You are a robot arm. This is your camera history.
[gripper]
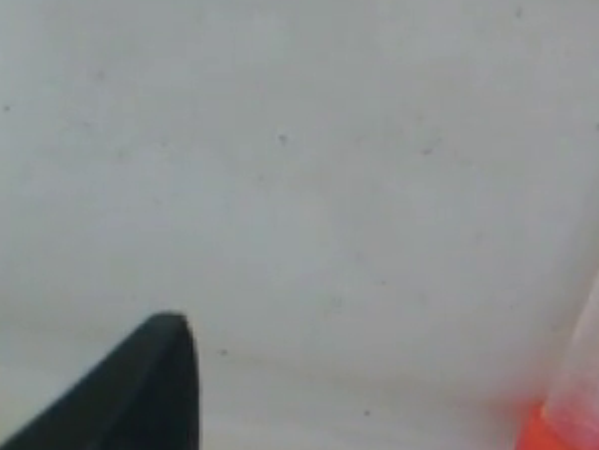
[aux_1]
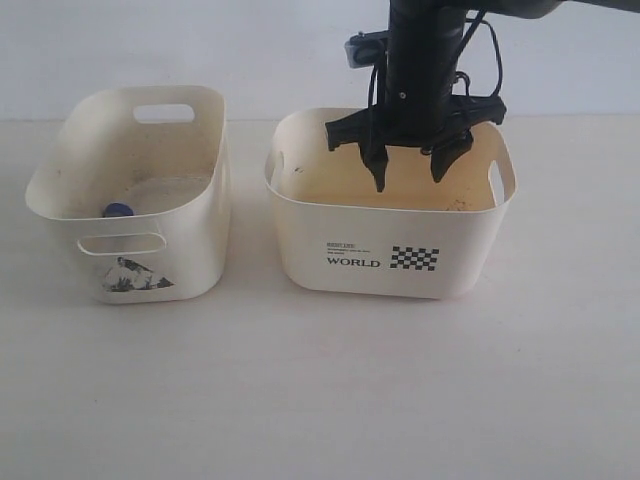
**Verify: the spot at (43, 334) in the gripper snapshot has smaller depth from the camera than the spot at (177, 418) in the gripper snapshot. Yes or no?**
No.

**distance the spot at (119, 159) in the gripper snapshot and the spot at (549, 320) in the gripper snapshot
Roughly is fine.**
Somewhere around 108 millimetres.

